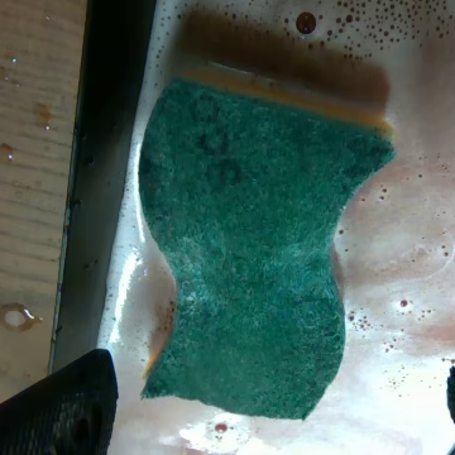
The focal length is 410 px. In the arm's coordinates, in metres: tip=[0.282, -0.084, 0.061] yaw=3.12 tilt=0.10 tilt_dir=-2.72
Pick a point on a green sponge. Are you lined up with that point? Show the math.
Green sponge: pixel (243, 253)
Where the gripper would land: (267, 271)
Error right in the image ≈ -0.008 m
Error up in the image ≈ 0.007 m
Image right, in the arm's axes = (cos(yaw), sin(yaw)) = (cos(3.12), sin(3.12)) = (-1.000, 0.022)
Image up, in the arm's axes = (-sin(yaw), cos(yaw)) = (-0.022, -1.000)
Move = error right × image right + error up × image up = -0.008 × (-1.000, 0.022) + 0.007 × (-0.022, -1.000) = (0.008, -0.007) m
Target = tip + move = (0.282, -0.084) + (0.008, -0.007) = (0.290, -0.091) m
Distance to move = √(0.008² + (-0.007)²) = 0.011 m
Lined up (within 0.02 m)? 0.011 < 0.02, so yes
